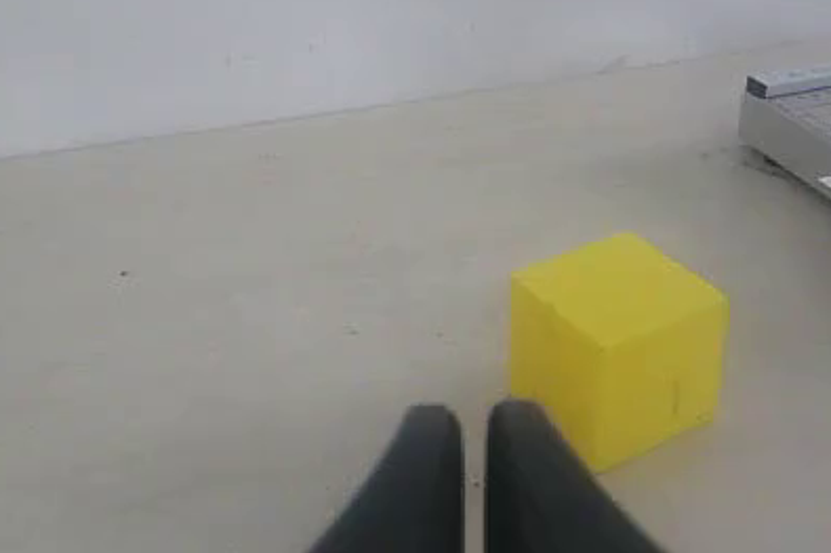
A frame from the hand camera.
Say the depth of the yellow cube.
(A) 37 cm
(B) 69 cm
(A)
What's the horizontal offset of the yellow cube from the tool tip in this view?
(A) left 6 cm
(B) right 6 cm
(B)
